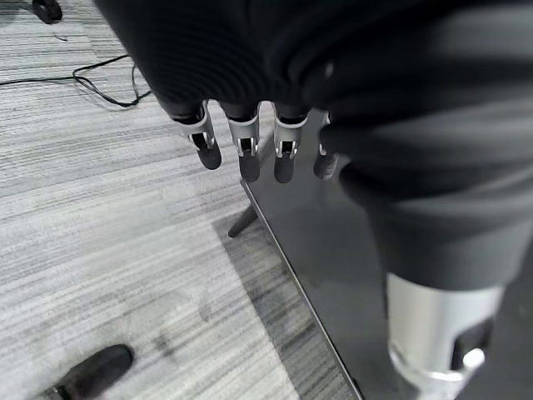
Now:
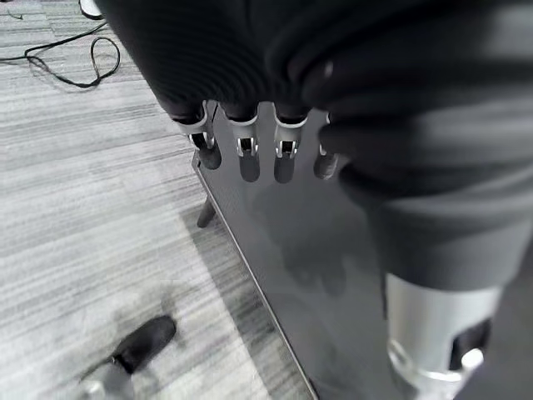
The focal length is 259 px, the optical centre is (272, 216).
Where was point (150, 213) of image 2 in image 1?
[186, 224]
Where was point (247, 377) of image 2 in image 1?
[280, 380]
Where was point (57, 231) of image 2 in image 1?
[104, 240]
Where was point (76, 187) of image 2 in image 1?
[120, 200]
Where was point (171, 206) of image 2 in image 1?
[204, 217]
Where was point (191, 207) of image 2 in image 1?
[223, 218]
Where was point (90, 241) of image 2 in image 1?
[133, 250]
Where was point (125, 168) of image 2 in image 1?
[163, 182]
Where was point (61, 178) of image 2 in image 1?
[106, 191]
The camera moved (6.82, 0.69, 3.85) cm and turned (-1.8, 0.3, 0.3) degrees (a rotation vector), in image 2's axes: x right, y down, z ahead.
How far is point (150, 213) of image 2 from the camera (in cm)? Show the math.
Match in image 1: (186, 224)
Lens distortion: small
With the camera's turn undone = (186, 224) rotated by (1.8, -0.3, -0.3) degrees = (185, 216)
Parallax in x = 185 - 150 = 35 px
Pixels from centre = 185 - 272 = -87 px
Depth = (focal length * move right - pixels from centre * move ahead) / parallax = (259 * 6.82 - (-87) * 3.85) / 35 = (1766.38 - (-334.95)) / 35 = 2101.33 / 35 = 60.0 cm
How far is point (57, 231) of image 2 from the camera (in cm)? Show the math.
Match in image 1: (104, 240)
Lens distortion: small
With the camera's turn undone = (104, 240) rotated by (1.8, -0.3, -0.3) degrees = (103, 233)
Parallax in x = 103 - 57 = 46 px
Pixels from centre = 103 - 272 = -169 px
Depth = (focal length * move right - pixels from centre * move ahead) / parallax = (259 * 6.82 - (-169) * 3.85) / 46 = (1766.38 - (-650.65)) / 46 = 2417.03 / 46 = 52.5 cm
